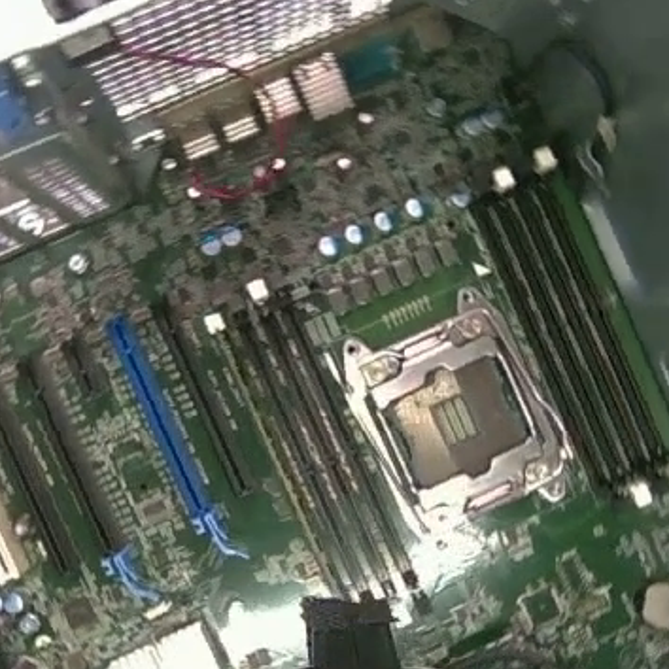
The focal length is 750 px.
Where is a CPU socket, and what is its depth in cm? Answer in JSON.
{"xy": [454, 414], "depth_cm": 33.1}
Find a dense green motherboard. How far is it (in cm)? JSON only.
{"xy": [261, 335], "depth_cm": 32.7}
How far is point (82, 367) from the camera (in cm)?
31.5
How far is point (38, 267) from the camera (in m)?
0.323
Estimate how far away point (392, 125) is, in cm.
33.1
